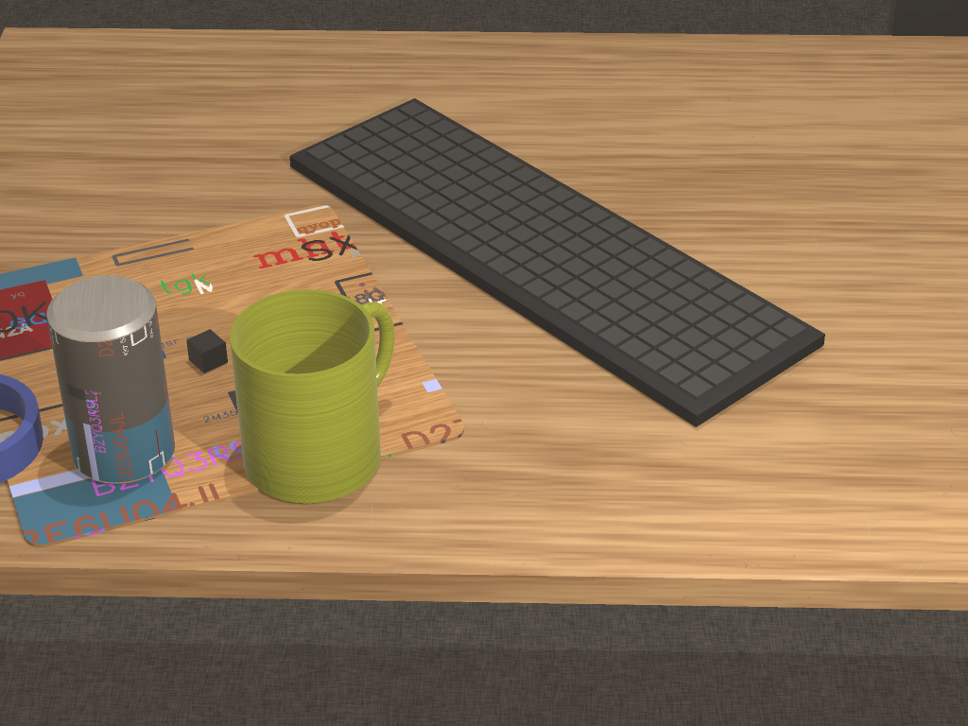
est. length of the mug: 0.4 feet
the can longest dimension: 0.4 feet
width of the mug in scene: 0.3 feet
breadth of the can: 0.2 feet
